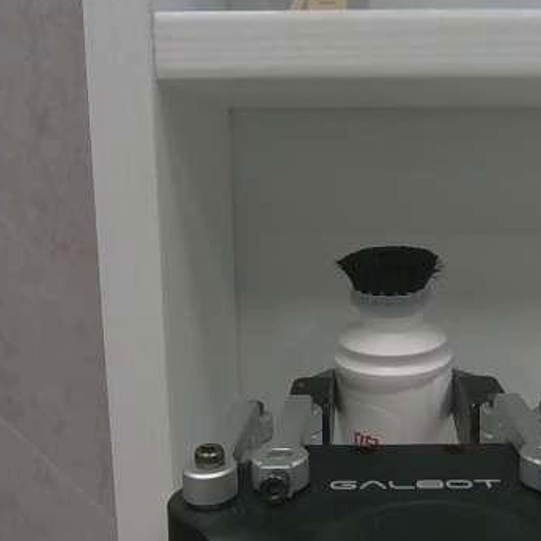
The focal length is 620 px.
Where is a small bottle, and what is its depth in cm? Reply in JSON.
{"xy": [393, 357], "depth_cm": 20.7}
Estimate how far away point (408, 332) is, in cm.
21.2
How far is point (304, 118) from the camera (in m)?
0.255
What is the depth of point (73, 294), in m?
0.274
